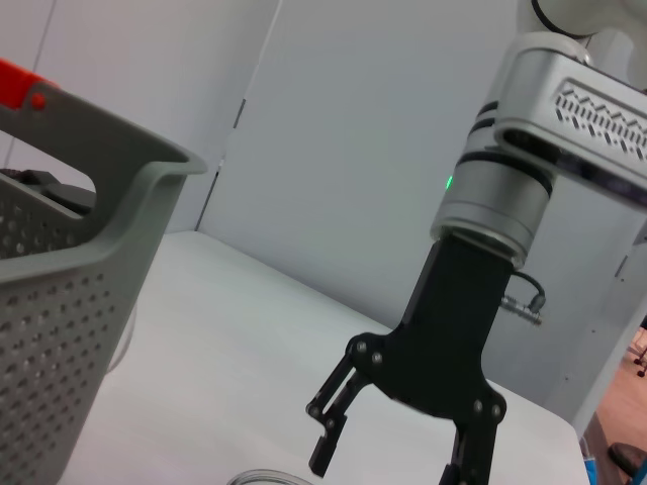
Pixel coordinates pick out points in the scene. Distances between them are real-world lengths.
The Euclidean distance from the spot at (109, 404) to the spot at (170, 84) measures 41 centimeters.
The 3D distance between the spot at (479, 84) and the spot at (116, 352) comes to 57 centimeters.
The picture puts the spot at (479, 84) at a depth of 81 centimeters.
